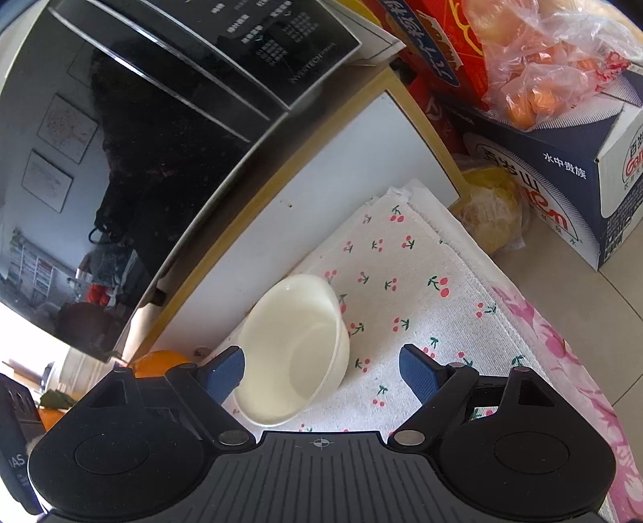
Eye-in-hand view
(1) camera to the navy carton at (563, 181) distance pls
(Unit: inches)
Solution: Approximately 10.3 inches.
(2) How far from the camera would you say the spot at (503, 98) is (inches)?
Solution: Approximately 10.2 inches.
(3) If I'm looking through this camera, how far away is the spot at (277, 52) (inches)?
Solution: Approximately 6.1 inches.
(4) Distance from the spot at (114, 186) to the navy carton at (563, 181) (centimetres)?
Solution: Approximately 46.2 centimetres.
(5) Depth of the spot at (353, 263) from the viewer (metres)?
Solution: Approximately 0.250 metres.
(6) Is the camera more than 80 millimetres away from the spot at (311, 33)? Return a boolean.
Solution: True
